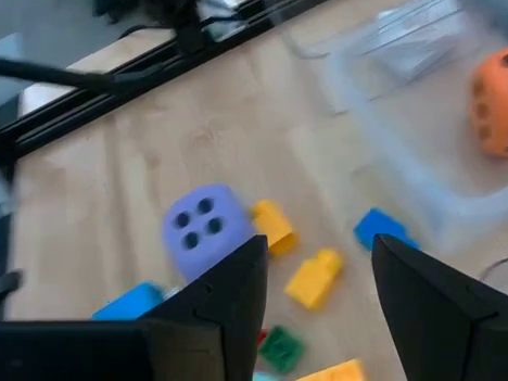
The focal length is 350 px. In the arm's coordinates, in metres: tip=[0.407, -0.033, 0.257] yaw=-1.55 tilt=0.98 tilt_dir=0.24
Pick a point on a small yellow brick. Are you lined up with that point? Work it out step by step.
Small yellow brick: pixel (272, 224)
Where the gripper would land, going straight down: (384, 357)
Offset right in the picture ≈ -0.089 m
Offset up in the picture ≈ 0.122 m
Picture right, in the arm's axes = (cos(yaw), sin(yaw)) = (cos(-1.55), sin(-1.55)) = (0.021, -1.000)
Picture up, in the arm's axes = (-sin(yaw), cos(yaw)) = (1.000, 0.021)
Move = offset right · picture right + offset up · picture up = -0.089 · (0.021, -1.000) + 0.122 · (1.000, 0.021) = (0.120, 0.092) m
Target = tip + move = (0.407, -0.033) + (0.120, 0.092) = (0.527, 0.059) m
Distance to move = √(0.120² + 0.092²) = 0.151 m
Lined up (within 0.02 m)? 0.151 ≥ 0.02, so no
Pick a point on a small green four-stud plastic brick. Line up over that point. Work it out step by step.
Small green four-stud plastic brick: pixel (281, 347)
Where the gripper would land, going straight down: (384, 357)
Offset right in the picture ≈ -0.089 m
Offset up in the picture ≈ 0.009 m
Picture right, in the arm's axes = (cos(yaw), sin(yaw)) = (cos(-1.55), sin(-1.55)) = (0.021, -1.000)
Picture up, in the arm's axes = (-sin(yaw), cos(yaw)) = (1.000, 0.021)
Move = offset right · picture right + offset up · picture up = -0.089 · (0.021, -1.000) + 0.009 · (1.000, 0.021) = (0.007, 0.089) m
Target = tip + move = (0.407, -0.033) + (0.007, 0.089) = (0.414, 0.056) m
Distance to move = √(0.007² + 0.089²) = 0.089 m
Lined up to begin with (within 0.02 m)? 0.089 ≥ 0.02, so no
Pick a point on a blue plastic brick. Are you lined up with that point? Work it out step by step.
Blue plastic brick: pixel (378, 224)
Where the gripper would land, going straight down: (384, 357)
Offset right in the picture ≈ 0.013 m
Offset up in the picture ≈ 0.112 m
Picture right, in the arm's axes = (cos(yaw), sin(yaw)) = (cos(-1.55), sin(-1.55)) = (0.021, -1.000)
Picture up, in the arm's axes = (-sin(yaw), cos(yaw)) = (1.000, 0.021)
Move = offset right · picture right + offset up · picture up = 0.013 · (0.021, -1.000) + 0.112 · (1.000, 0.021) = (0.112, -0.011) m
Target = tip + move = (0.407, -0.033) + (0.112, -0.011) = (0.519, -0.044) m
Distance to move = √(0.112² + (-0.011)²) = 0.113 m
Lined up (within 0.02 m)? 0.113 ≥ 0.02, so no
